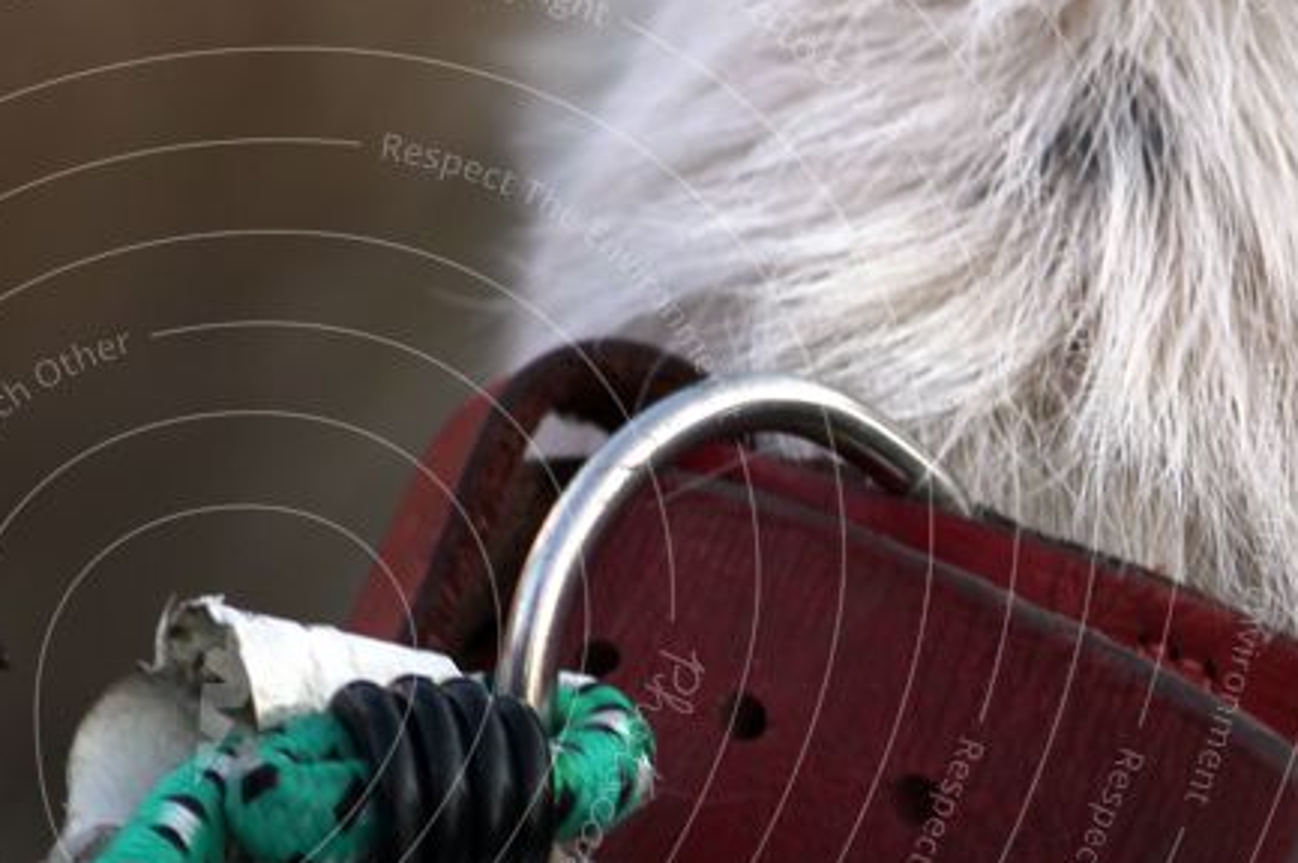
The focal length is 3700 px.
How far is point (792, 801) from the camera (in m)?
0.273
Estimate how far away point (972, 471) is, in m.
0.292
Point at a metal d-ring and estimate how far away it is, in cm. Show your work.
Location: (649, 459)
Endpoints: (511, 597), (864, 406)
Apparent size = sqrt((864 - 511)^2 + (597 - 406)^2) = 401 px
Physical size ≈ 3.0 cm
Depth = focal length * physical size / apparent size = 3700 * 3.0 / 401 = 27.7 cm
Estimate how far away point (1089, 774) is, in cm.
26.4
